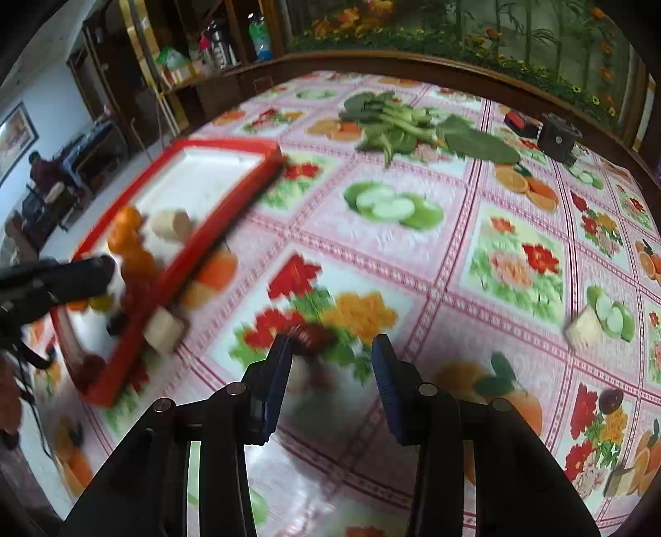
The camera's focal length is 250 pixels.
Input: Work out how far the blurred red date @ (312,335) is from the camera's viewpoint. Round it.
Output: 6 in
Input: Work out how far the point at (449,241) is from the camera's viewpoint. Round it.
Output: 7 in
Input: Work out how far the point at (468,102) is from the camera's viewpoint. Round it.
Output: 13 in
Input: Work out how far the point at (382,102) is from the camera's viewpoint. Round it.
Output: 11 in
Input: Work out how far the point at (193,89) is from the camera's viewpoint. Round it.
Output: 51 in
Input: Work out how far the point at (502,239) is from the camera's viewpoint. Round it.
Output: 7 in
